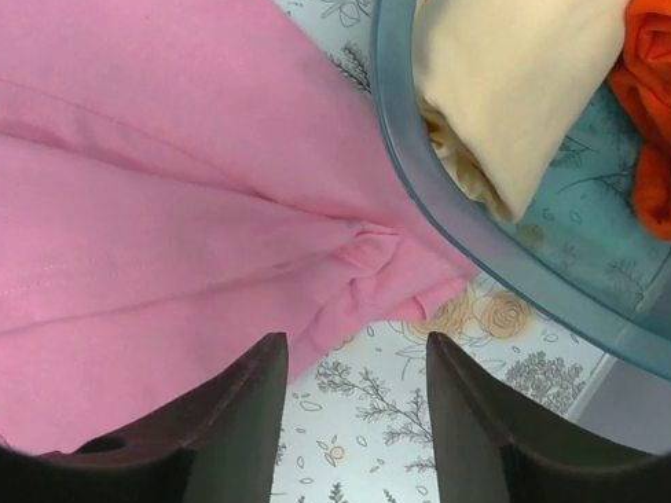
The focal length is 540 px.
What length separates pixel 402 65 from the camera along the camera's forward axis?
6.52 inches

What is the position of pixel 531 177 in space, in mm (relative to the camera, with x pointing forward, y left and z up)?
(205, -75, 28)

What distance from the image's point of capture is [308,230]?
0.23 metres

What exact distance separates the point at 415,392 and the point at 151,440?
220 millimetres

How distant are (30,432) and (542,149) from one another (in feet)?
0.77

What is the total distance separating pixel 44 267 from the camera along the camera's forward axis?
217 mm

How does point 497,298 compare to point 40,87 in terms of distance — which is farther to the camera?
point 497,298

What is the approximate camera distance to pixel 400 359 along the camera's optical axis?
273 mm

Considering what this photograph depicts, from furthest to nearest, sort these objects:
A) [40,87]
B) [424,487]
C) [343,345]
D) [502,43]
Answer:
[424,487], [343,345], [40,87], [502,43]

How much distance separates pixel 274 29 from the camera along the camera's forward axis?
0.735ft

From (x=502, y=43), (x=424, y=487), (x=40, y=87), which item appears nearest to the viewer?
(x=502, y=43)

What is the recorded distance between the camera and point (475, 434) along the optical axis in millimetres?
84

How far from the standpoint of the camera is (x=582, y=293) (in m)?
0.20

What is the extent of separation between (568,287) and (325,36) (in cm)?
14.1

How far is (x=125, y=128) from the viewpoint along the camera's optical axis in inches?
8.68

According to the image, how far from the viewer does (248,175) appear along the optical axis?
0.23 metres

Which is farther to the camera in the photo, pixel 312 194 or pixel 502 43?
pixel 312 194

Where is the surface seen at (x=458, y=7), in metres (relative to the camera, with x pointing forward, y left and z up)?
(0.176, -0.040, 0.079)

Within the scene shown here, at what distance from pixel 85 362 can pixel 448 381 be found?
18.1 cm

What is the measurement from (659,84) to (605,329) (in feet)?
0.36

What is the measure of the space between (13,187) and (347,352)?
0.16 meters

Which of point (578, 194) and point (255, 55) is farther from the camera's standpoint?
point (578, 194)

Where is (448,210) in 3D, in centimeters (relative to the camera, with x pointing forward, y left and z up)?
(17.6, -3.7, 1.3)
